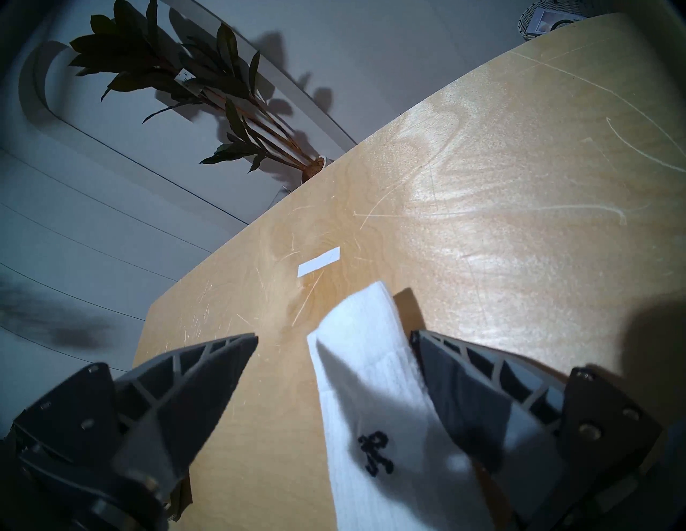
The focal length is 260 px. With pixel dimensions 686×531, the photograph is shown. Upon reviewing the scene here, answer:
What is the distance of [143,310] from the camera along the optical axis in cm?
189.3

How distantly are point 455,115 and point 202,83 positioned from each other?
134.0 cm

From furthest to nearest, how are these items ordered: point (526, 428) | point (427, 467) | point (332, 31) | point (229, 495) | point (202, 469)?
point (332, 31) > point (202, 469) > point (229, 495) > point (427, 467) > point (526, 428)

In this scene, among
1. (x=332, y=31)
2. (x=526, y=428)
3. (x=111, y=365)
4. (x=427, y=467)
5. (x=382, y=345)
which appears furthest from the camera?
(x=111, y=365)

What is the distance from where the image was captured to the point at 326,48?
3.974 feet

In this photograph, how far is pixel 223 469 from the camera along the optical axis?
0.177m

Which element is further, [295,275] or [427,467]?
[295,275]

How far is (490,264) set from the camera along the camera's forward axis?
10.7 cm

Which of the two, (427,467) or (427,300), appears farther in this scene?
(427,300)

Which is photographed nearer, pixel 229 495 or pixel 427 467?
pixel 427 467

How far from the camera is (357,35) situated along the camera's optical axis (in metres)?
1.150

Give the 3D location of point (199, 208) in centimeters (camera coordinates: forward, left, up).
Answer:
(211.6, 118.0, 48.0)

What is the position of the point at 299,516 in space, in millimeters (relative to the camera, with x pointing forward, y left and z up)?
(118, 21, -136)

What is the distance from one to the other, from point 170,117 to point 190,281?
168.2 cm

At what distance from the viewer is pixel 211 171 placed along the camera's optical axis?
1.892m

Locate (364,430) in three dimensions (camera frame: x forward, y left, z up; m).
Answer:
(0.103, -0.010, -0.069)

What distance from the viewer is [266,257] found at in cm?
25.4

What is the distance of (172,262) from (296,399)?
248.4 cm

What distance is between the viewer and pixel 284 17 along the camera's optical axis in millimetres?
1066

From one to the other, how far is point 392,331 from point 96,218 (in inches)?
102.27

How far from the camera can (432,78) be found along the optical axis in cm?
132.6

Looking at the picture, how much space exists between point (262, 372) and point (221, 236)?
236.8 cm

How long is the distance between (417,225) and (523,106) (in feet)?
0.287
